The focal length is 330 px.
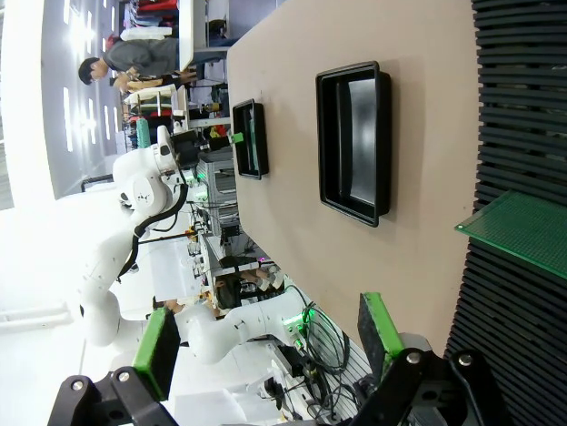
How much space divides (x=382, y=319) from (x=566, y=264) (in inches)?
4.41

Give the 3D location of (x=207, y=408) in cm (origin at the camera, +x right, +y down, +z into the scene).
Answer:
(-32.8, 84.0, 122.5)

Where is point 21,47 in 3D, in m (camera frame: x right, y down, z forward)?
(-3.247, -2.076, 2.768)

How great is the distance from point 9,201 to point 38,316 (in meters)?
1.621

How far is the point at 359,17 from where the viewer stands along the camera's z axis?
1.207 feet

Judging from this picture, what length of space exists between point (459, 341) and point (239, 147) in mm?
752

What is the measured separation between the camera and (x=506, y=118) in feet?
0.667

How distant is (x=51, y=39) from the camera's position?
3.230 meters

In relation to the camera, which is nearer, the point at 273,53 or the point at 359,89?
the point at 359,89

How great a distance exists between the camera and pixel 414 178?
1.117 feet

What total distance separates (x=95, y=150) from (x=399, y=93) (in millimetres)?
6681

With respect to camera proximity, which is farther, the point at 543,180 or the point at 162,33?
the point at 162,33

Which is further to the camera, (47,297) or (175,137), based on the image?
(47,297)

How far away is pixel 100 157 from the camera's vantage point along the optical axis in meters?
6.004

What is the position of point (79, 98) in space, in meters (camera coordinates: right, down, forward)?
(-3.528, -1.997, 4.713)

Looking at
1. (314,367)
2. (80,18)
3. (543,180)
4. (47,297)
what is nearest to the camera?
(543,180)

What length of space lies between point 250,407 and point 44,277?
3.951 metres

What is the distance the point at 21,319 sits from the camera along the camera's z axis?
11.139ft

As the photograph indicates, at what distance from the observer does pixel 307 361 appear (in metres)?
0.999

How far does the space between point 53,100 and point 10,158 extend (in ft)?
3.276

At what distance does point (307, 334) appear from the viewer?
3.324 ft

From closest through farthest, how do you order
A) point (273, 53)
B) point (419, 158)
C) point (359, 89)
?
1. point (419, 158)
2. point (359, 89)
3. point (273, 53)

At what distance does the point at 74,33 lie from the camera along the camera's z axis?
4.171 m
